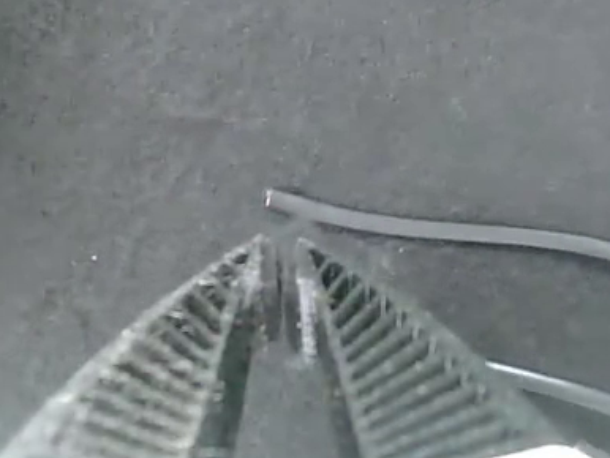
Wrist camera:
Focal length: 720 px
Question: Find the depth of point (485,172).
Answer: 181 millimeters

Question: How far is point (451,266) from me, looking through this camera?
Answer: 181 millimeters

Question: How much distance separates the camera from point (168,259)?
Answer: 180 millimeters

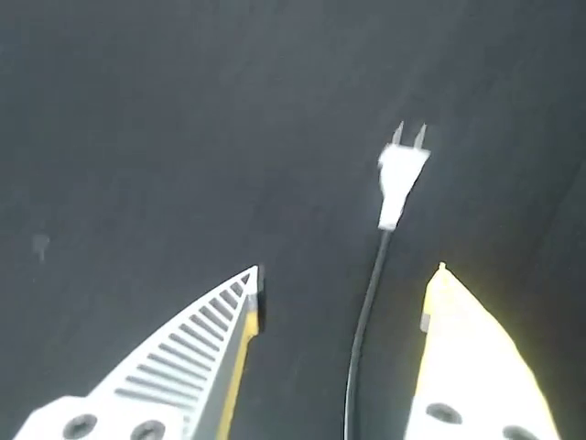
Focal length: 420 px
Question: Find the depth of the loose plug at pixel (400,179).
Answer: 235 millimeters

Question: How far is point (235,318) from me, looking through this camera?
Answer: 105 millimeters

Question: How much distance separates the camera from point (333,169)?
Answer: 239 millimeters

